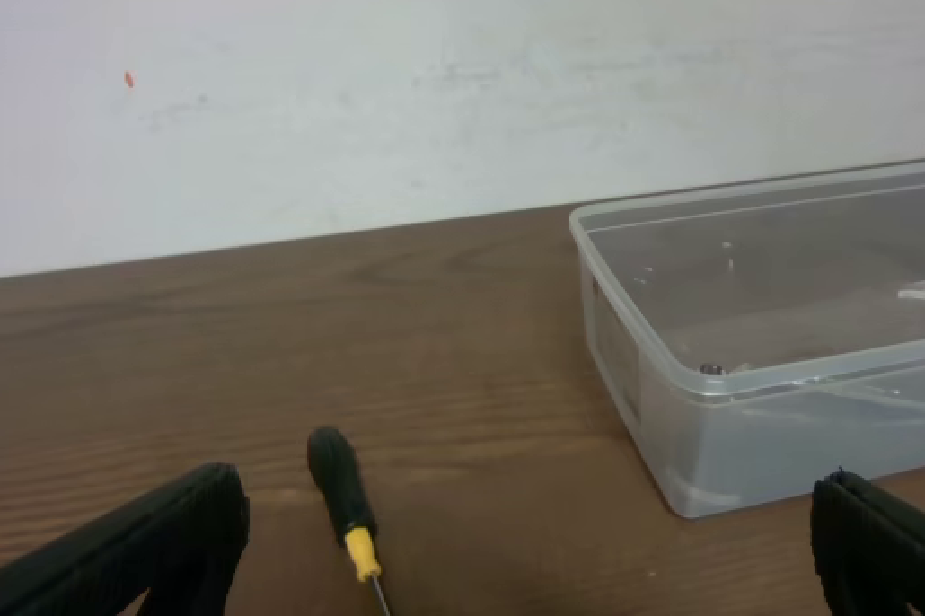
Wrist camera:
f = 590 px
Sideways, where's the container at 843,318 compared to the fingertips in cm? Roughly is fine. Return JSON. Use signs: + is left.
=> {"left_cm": -23}
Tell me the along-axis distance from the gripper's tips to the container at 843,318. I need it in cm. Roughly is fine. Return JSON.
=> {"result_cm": 30}
